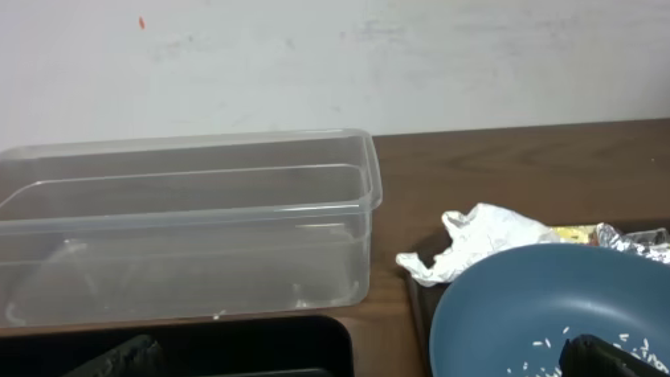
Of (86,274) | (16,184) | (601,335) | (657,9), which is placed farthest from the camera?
(657,9)

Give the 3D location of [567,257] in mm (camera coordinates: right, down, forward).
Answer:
(166, 49, 295)

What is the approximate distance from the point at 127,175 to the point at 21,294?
131 mm

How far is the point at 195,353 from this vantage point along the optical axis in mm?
275

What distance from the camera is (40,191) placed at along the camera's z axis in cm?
41.3

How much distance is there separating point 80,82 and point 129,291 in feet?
1.261

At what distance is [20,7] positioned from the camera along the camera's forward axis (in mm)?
544

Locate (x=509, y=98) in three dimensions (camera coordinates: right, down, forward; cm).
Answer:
(24.8, -12.8, 60.2)

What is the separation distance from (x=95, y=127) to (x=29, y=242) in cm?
36.3

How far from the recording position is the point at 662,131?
1.889 ft

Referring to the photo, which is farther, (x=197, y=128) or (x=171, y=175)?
(x=197, y=128)

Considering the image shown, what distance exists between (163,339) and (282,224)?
102 millimetres

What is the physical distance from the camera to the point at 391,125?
0.620m

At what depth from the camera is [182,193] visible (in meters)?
0.424

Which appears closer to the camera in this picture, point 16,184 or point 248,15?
point 16,184

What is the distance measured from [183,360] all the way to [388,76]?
441mm

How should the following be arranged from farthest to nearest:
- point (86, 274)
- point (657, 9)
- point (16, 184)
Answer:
1. point (657, 9)
2. point (16, 184)
3. point (86, 274)

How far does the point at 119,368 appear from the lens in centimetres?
8.4

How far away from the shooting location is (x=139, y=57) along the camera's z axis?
0.573 metres

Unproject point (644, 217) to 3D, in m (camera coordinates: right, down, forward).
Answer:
(0.308, 0.029, 0.405)

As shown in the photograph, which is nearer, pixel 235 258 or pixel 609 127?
pixel 235 258

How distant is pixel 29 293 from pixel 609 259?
420mm

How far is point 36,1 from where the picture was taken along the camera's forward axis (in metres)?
0.542
